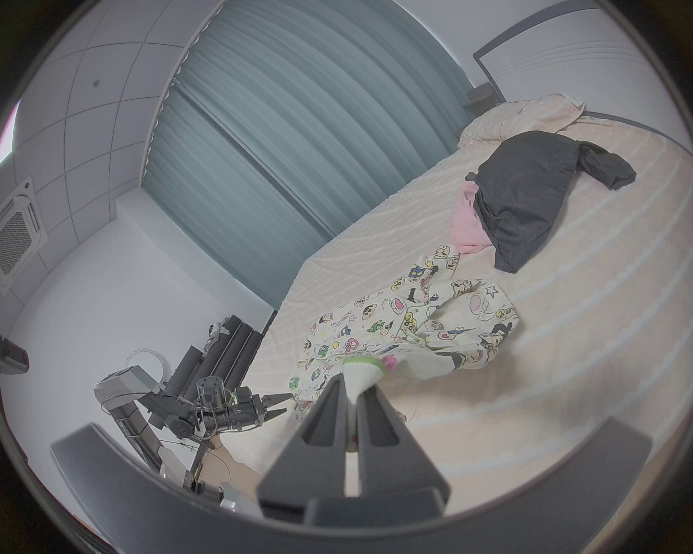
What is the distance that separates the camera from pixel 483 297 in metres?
0.301

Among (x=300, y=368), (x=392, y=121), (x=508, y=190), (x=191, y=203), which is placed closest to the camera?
(x=508, y=190)

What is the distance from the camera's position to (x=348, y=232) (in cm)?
129.6

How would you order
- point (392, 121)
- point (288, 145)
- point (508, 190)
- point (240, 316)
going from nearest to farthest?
point (508, 190), point (392, 121), point (288, 145), point (240, 316)

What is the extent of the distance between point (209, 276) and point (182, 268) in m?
0.364

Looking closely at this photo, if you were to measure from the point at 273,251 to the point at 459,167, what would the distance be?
6.146ft

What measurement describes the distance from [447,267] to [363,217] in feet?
3.201

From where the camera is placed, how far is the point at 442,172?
2.745ft

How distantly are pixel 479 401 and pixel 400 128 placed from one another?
158.0 centimetres

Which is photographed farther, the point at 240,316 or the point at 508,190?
the point at 240,316

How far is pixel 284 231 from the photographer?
1.825m

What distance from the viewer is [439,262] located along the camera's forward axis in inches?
16.85

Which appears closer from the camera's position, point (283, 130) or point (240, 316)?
point (283, 130)

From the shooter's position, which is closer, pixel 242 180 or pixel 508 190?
pixel 508 190

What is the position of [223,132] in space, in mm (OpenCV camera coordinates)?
(-1121, -1329, 1245)

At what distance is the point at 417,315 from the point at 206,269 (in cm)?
269.1

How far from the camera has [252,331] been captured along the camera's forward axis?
91.16 inches

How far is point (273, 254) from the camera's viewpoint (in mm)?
2034

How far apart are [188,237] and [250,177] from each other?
1.448 metres

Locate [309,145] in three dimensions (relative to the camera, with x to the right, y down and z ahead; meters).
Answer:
(-0.290, -1.055, 1.289)

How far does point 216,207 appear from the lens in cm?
174.4

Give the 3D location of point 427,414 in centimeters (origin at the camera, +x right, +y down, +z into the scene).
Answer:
(12.8, 21.6, 24.0)

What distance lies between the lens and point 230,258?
2175 mm
